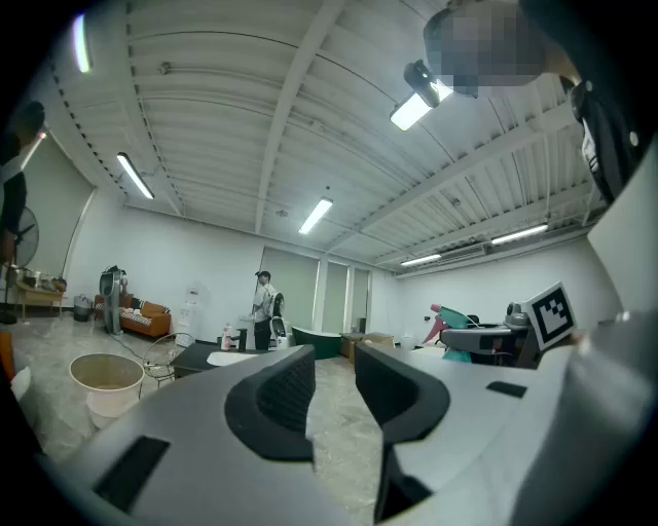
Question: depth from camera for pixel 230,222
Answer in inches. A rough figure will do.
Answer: Somewhere near 125 in.

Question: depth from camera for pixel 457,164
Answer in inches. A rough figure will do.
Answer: Somewhere near 52 in.

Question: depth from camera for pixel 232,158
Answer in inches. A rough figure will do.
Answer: Somewhere near 64 in.

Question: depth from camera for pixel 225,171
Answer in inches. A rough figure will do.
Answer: Somewhere near 72 in.

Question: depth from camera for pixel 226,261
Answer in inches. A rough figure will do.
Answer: Somewhere near 125 in.

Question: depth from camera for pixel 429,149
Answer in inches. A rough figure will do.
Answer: Somewhere near 51 in.

